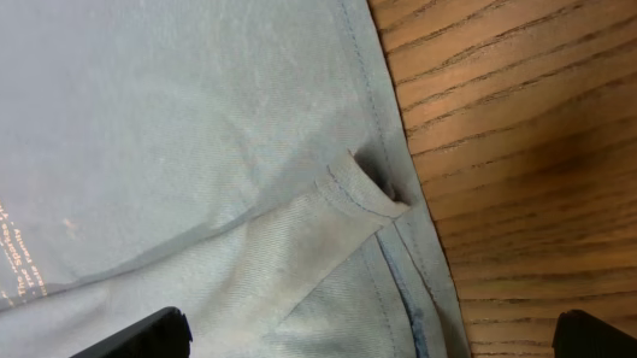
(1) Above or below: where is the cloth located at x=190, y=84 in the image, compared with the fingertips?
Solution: Above.
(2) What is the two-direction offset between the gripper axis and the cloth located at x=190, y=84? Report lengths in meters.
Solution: 0.082 meters to the left, 0.040 meters up.
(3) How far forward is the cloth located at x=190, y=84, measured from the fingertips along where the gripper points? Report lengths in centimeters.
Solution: 10.7 centimeters.
